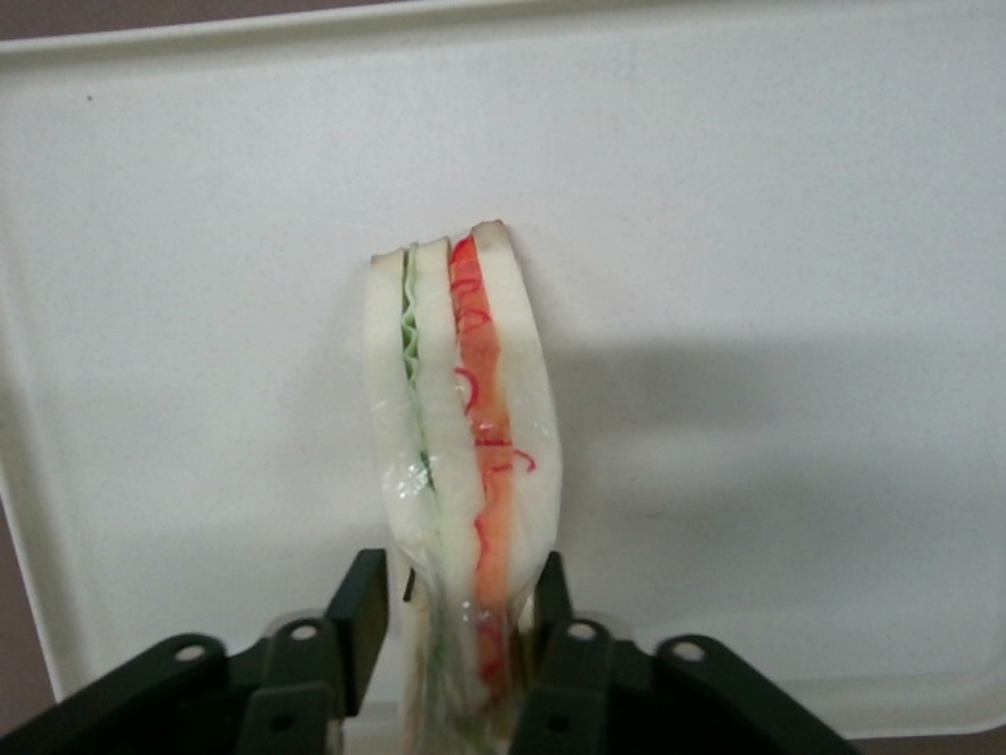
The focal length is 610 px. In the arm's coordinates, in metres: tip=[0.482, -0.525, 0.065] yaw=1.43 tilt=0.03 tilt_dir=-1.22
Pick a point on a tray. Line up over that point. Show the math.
Tray: pixel (748, 195)
Going straight down, the gripper lands at: (462, 581)
Offset right in the picture: about 0.092 m
Offset up in the picture: about 0.105 m
Picture right, in the arm's axes = (cos(yaw), sin(yaw)) = (cos(1.43), sin(1.43)) = (0.140, 0.990)
Picture up, in the arm's axes = (-sin(yaw), cos(yaw)) = (-0.990, 0.140)
Move = offset right * picture right + offset up * picture up = 0.092 * (0.140, 0.990) + 0.105 * (-0.990, 0.140) = (-0.091, 0.106) m
Goal = tip + move = (0.482, -0.525) + (-0.091, 0.106) = (0.391, -0.419) m
Length of the move = sqrt((-0.091)^2 + 0.106^2) = 0.140 m
Already lined up (within 0.02 m)? 0.140 >= 0.02, so no
